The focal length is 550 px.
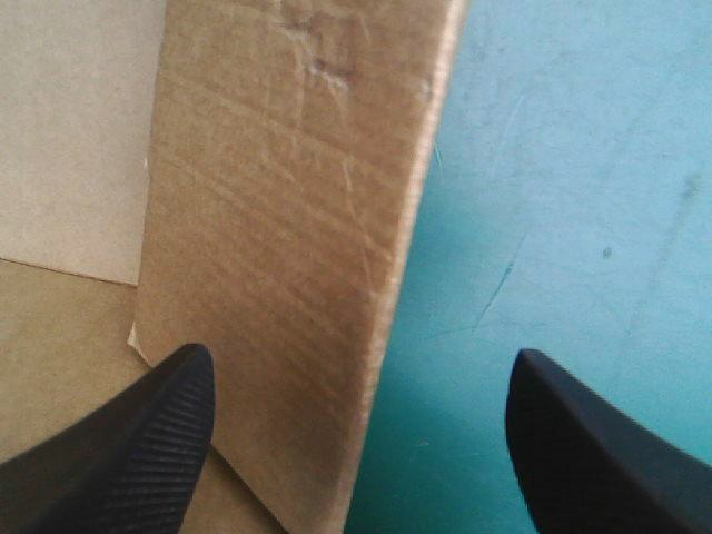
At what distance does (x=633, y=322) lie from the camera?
214 mm

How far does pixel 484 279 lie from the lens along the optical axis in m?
0.215

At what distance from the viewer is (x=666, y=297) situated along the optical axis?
0.211 m

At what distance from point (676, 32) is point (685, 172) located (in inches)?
1.96

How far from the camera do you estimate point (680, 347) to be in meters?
0.214

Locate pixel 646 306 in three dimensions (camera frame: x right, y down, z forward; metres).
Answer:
(0.112, 0.025, 0.213)

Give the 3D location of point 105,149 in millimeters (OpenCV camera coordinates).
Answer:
(-93, -34, 207)

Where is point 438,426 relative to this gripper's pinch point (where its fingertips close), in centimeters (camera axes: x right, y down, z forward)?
(3.3, 4.4, 10.3)

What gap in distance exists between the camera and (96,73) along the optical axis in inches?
7.96

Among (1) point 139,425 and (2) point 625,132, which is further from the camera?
(2) point 625,132

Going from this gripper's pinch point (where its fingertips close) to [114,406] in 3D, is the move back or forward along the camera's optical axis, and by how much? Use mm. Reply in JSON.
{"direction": "back", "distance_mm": 32}

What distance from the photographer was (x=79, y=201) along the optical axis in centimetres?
21.1

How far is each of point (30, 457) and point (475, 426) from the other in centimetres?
18.2

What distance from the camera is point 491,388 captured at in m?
0.222

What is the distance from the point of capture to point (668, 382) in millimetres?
217

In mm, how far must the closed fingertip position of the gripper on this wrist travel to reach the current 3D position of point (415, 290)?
98

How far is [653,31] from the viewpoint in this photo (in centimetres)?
19.6

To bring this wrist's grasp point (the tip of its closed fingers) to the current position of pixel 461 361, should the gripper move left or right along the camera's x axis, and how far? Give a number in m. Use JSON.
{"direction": "right", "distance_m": 0.041}

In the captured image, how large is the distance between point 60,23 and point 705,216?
24.5 centimetres

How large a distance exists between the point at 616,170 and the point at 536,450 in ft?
0.443

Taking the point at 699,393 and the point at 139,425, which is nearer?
the point at 139,425

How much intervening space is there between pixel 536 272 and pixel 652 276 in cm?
4.3

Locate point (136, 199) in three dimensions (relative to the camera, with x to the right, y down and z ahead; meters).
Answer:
(-0.083, -0.016, 0.211)

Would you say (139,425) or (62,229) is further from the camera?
(62,229)
